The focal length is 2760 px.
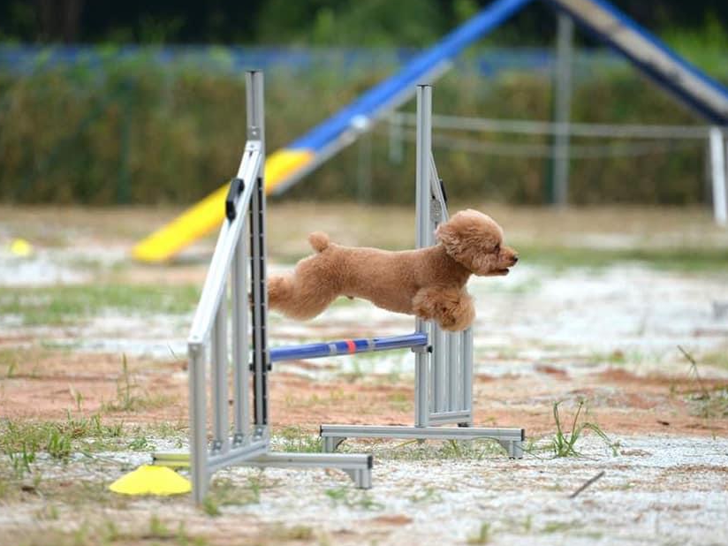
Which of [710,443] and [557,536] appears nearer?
[557,536]

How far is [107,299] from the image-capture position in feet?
69.5

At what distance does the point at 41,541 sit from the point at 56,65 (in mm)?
33081

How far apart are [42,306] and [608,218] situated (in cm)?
2151

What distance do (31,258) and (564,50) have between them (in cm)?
1505

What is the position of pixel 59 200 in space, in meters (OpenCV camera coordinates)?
(-4.52, -1.08, 41.06)

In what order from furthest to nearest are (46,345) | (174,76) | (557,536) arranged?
(174,76) → (46,345) → (557,536)

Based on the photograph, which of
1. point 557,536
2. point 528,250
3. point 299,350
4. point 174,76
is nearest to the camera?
point 557,536

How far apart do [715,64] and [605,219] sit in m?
4.37

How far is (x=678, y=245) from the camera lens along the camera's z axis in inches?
1321

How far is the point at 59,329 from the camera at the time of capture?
1822 centimetres

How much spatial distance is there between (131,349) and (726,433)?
565cm

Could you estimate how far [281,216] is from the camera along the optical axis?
130 feet

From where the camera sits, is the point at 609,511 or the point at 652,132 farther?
the point at 652,132

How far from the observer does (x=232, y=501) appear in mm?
8700

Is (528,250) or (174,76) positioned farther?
(174,76)

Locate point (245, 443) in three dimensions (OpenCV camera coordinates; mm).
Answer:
(-400, 572, 9302)

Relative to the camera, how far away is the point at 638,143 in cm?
4444

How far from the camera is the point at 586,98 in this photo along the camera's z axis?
144 feet

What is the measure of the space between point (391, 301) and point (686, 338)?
27.1ft

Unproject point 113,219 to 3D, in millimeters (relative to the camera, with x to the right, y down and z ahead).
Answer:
(-3412, -728, 37633)

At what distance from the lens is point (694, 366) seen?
13.6 meters

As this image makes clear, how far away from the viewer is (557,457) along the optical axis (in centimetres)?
1040
